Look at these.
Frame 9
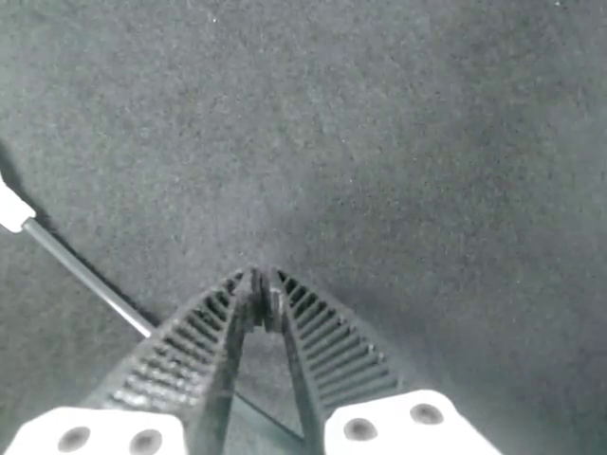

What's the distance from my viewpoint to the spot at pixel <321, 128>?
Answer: 6.2 inches
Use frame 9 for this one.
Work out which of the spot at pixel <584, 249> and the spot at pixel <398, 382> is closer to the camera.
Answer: the spot at pixel <398, 382>
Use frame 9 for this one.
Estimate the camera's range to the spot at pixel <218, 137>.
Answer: 6.2 inches
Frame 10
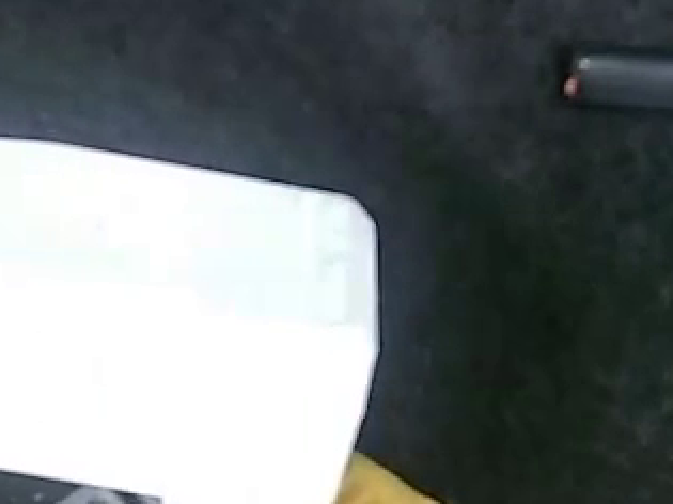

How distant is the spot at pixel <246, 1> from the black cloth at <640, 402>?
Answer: 2.3 inches
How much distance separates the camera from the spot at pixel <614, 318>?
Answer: 4.0 inches
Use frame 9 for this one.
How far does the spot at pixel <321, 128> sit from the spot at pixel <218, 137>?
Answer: 1.5 inches
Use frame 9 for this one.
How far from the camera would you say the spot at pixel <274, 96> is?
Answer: 6.2 inches
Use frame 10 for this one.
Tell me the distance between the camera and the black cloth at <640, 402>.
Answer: 4.1 inches
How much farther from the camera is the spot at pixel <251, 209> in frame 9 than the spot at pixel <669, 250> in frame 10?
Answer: 2.3 inches
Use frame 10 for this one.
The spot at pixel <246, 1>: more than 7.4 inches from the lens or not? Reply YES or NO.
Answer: NO
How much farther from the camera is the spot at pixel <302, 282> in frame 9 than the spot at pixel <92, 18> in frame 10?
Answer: 1.1 inches
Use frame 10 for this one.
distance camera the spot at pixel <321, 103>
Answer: 3.6 inches
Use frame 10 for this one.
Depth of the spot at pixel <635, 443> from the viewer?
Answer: 4.2 inches
